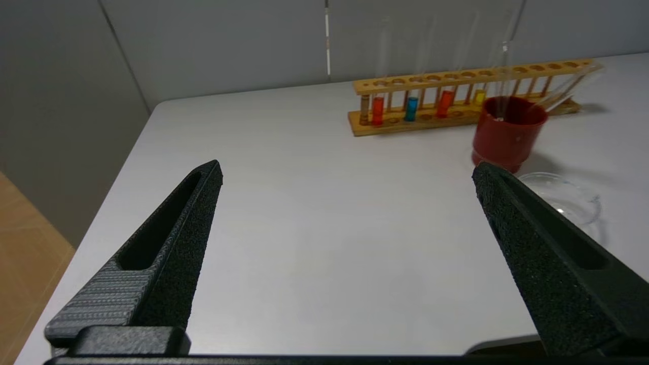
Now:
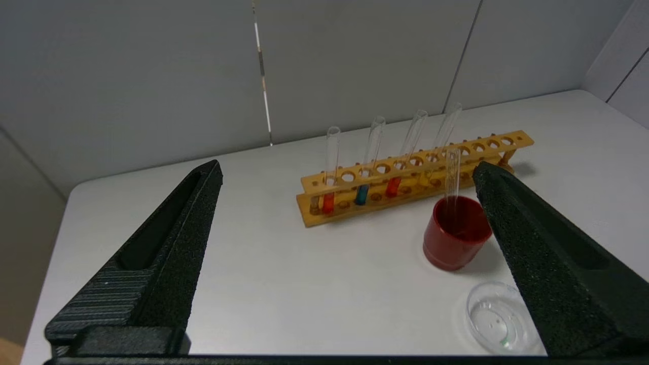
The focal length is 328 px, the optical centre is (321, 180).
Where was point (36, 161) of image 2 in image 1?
[134, 73]
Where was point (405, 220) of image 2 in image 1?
[455, 137]
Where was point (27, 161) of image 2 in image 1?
[127, 72]
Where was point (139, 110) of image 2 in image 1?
[219, 32]
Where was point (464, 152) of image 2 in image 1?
[522, 74]
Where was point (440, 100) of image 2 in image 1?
[501, 54]
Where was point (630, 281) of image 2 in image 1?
on the gripper
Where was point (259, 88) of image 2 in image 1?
[323, 22]
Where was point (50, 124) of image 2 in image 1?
[150, 37]
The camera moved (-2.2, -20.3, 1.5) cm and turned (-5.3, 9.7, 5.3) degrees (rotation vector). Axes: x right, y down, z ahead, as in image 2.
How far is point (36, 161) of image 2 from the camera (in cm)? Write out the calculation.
In image 1: (134, 73)
Lens distortion: small
Without the rotation = (134, 73) rotated by (5.3, -9.7, -5.3) degrees = (30, 46)
Parallax in y = 46 − 161 = -115 px
Pixels from centre = 46 − 180 = -134 px
Depth = (focal length × move down − pixels from centre × move ahead) ÷ parallax = (328 × (-20.3) − (-134) × 1.5) ÷ (-115) = (-6658.4 − (-201)) ÷ (-115) = -6457.4 ÷ (-115) = 56.2 cm
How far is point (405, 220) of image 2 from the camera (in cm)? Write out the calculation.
In image 1: (455, 137)
Lens distortion: small
Without the rotation = (455, 137) rotated by (5.3, -9.7, -5.3) degrees = (390, 99)
Parallax in y = 99 − 220 = -121 px
Pixels from centre = 99 − 180 = -81 px
Depth = (focal length × move down − pixels from centre × move ahead) ÷ parallax = (328 × (-20.3) − (-81) × 1.5) ÷ (-121) = (-6658.4 − (-121.5)) ÷ (-121) = -6536.9 ÷ (-121) = 54.0 cm
